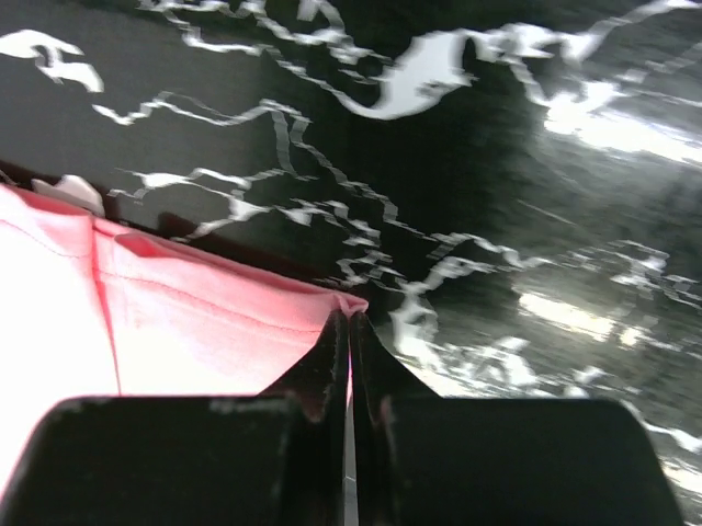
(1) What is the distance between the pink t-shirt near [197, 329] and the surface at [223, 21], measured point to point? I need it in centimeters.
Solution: 10.7
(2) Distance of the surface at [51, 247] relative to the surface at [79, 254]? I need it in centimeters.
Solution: 1.2
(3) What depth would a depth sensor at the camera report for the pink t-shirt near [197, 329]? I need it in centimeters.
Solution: 16.6
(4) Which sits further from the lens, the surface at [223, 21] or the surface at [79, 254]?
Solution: surface at [79, 254]
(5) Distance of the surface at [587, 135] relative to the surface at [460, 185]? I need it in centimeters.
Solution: 3.4
